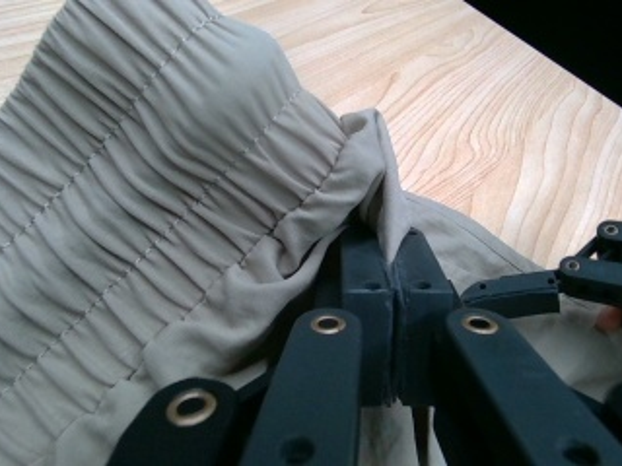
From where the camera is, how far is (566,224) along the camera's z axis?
0.817 feet

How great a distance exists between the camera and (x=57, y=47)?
0.109m

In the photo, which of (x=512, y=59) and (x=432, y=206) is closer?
(x=432, y=206)

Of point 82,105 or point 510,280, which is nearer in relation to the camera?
point 82,105

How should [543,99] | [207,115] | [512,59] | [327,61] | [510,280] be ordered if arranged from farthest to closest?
[512,59] → [543,99] → [327,61] → [510,280] → [207,115]

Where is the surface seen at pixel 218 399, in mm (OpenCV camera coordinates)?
(-13, 23, 60)

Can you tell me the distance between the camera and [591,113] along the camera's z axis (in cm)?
33.0

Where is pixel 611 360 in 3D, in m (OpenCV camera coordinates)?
(0.144, 0.061, 0.192)

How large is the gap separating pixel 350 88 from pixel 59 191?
19.8 centimetres

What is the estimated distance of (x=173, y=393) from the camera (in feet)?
0.202

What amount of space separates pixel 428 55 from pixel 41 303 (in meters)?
0.303

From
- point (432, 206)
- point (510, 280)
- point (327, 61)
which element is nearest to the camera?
point (510, 280)

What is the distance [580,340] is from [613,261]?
5.3cm

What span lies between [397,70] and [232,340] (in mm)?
252

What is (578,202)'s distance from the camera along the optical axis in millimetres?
262

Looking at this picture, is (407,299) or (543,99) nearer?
(407,299)

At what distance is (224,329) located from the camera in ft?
0.356

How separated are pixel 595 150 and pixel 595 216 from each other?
73 mm

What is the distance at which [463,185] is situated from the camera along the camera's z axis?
0.246 meters

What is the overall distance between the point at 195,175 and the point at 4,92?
0.156m

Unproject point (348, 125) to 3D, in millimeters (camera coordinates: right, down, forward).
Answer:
(11, -32, 125)

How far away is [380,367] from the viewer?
0.267ft

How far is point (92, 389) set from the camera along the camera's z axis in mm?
115
